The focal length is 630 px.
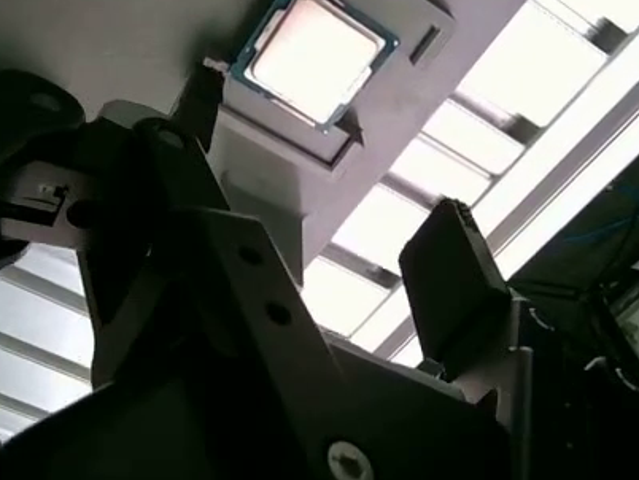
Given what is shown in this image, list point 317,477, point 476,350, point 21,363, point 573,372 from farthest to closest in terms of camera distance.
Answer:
point 21,363 > point 476,350 > point 573,372 > point 317,477

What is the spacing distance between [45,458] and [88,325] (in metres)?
0.226

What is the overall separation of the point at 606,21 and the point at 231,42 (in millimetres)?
120

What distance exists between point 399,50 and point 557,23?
0.181 ft

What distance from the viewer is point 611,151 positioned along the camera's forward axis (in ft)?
0.759

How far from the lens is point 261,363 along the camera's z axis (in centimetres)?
7.3

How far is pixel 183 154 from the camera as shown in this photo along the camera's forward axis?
0.110 metres

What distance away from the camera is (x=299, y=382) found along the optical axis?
0.073 m

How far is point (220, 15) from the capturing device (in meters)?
0.188

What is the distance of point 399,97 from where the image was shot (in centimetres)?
20.8

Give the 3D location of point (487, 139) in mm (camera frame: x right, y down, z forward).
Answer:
(60, -36, 227)

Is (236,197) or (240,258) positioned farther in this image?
(236,197)

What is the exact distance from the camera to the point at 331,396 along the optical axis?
2.91 inches

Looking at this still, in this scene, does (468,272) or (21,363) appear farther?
(21,363)

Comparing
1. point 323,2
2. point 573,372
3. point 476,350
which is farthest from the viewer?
point 323,2

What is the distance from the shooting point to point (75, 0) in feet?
0.600

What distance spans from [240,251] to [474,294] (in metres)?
0.064

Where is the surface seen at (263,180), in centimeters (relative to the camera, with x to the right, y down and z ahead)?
(-2.0, -2.1, 22.4)

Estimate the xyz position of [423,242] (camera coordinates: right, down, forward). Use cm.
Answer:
(2.5, 0.0, 15.6)

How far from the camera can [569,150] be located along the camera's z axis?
23.1 cm

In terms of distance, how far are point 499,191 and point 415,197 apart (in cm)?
3.1

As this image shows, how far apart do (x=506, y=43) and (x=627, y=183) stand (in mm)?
1199

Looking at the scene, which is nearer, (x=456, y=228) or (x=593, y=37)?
(x=456, y=228)
